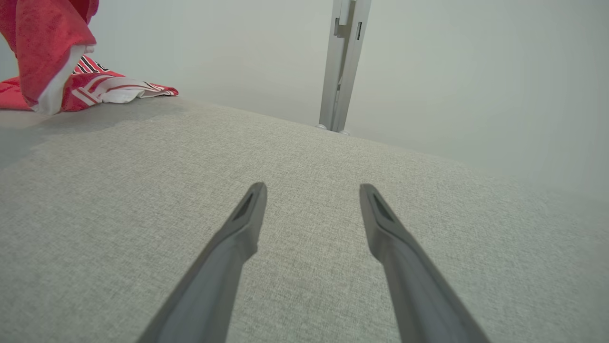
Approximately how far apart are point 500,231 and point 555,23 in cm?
48.6

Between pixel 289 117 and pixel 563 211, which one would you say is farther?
pixel 289 117

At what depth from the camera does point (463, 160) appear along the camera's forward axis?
0.601 metres

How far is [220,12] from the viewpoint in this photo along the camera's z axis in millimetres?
596

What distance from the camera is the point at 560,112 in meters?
0.478

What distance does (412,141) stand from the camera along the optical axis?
2.026 ft

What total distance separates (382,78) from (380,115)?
0.302 ft

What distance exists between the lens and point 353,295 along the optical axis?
0.151 m

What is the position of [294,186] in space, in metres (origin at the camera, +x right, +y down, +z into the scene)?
(-0.010, 0.016, 0.230)

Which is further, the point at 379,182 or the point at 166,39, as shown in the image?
the point at 166,39

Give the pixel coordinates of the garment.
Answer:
[43,57]

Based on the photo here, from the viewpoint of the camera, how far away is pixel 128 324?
128 mm

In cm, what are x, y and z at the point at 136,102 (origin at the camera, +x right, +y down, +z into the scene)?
(-27.4, -11.1, 37.7)

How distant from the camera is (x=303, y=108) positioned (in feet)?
2.183

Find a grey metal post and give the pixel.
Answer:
(342, 62)

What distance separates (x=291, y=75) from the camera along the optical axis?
0.626 m

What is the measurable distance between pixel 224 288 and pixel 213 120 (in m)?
0.321

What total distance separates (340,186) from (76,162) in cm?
27.3

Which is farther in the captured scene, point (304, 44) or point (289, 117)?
point (289, 117)
